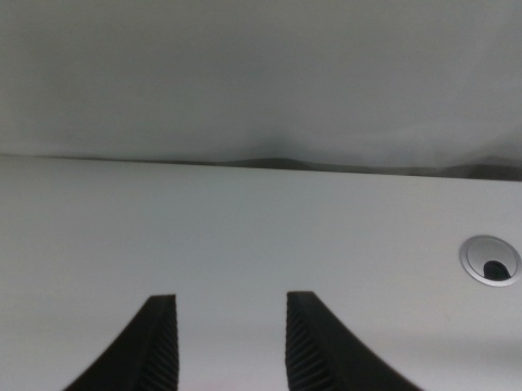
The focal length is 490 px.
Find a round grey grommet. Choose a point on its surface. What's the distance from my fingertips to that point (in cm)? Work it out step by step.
Where the fingertips would meet: pixel (244, 330), depth ≈ 11.9 cm
Round grey grommet: pixel (491, 260), depth ≈ 47.0 cm
Ahead = object depth - fingertip depth = 47.0 - 11.9 = 35.1 cm
Right of the fingertips ≈ 25.6 cm
Down from the fingertips ≈ 2.7 cm
Straight-line distance = sqrt(ahead^2 + right^2 + down^2) = sqrt(35.1^2 + 25.6^2 + 2.7^2) = 43.5 cm
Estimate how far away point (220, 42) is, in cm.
44.4
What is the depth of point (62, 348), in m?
0.45
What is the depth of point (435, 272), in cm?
46.7
